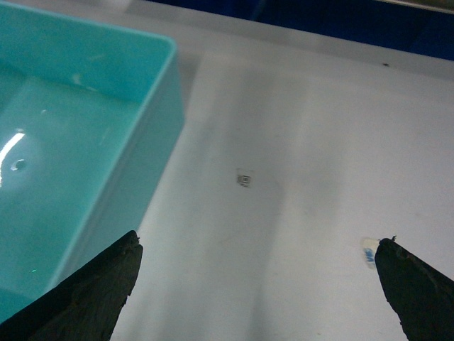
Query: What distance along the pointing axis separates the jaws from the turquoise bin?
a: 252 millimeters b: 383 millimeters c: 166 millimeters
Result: a
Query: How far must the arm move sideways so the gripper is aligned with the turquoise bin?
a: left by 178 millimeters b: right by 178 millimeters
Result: a
